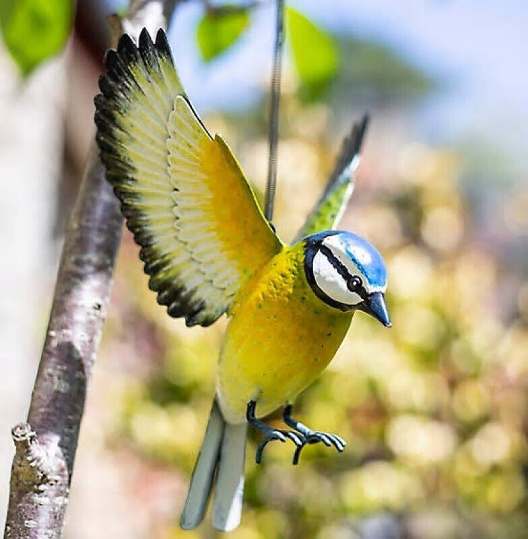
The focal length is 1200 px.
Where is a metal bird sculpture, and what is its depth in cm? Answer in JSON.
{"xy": [229, 262], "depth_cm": 51.1}
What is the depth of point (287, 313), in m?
0.495
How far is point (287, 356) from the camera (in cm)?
49.4
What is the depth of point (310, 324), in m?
0.493
